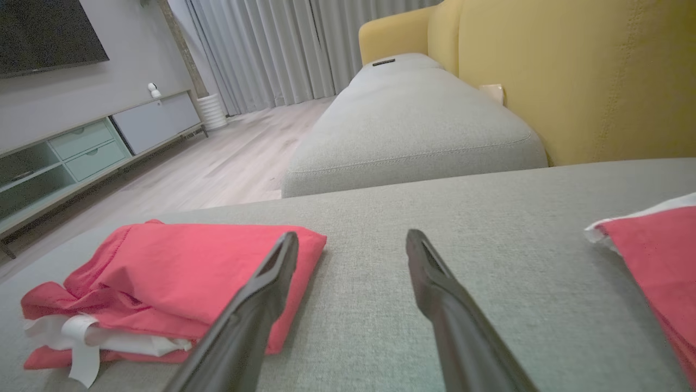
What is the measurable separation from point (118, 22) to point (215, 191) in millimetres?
2234

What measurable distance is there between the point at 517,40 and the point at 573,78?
27.5 cm

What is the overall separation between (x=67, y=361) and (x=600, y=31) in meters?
0.720

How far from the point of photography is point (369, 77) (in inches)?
55.14

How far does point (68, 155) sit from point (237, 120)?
2.031 metres

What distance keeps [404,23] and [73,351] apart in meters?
2.824

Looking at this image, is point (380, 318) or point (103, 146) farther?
point (103, 146)

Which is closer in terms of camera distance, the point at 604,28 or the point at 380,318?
the point at 380,318

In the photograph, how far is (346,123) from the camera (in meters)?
0.702

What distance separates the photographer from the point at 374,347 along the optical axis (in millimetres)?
163

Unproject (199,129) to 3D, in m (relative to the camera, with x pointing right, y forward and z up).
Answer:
(-1.734, 3.088, 1.024)

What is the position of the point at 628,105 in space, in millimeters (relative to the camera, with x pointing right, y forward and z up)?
(416, 377, 167)

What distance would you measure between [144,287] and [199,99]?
11.037 ft

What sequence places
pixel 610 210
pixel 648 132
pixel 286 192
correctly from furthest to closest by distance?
pixel 286 192, pixel 648 132, pixel 610 210

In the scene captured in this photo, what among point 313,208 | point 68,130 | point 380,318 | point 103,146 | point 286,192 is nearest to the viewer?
point 380,318

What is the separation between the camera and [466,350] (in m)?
0.063

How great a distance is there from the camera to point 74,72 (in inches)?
75.89

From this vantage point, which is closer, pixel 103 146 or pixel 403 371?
pixel 403 371

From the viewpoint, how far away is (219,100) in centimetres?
312.9

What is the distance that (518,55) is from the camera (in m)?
0.635

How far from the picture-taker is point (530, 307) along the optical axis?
164 mm

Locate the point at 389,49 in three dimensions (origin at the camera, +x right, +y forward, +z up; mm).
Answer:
(369, 2425, 1528)

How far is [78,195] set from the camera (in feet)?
6.407
